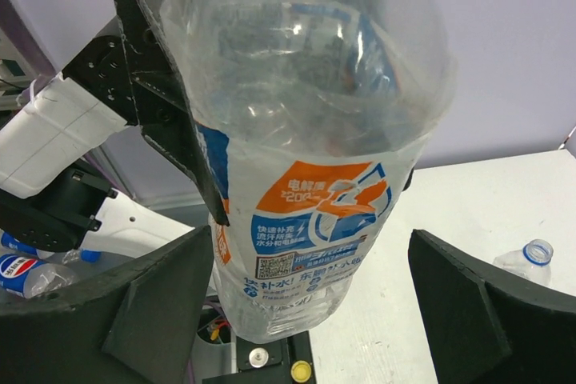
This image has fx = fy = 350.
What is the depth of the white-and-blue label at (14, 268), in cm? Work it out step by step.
True span ≈ 6.0 cm
Edge pixels: (6, 290), (20, 256)
Span in pixels = √((20 − 6)² + (290 − 256)²) = 37 px
Distance = focal length × true span ÷ span in pixels = 350 × 6.0 ÷ 37 = 56.8 cm
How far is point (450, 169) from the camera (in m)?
0.812
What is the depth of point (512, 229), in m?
0.702
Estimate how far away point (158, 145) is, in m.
0.138
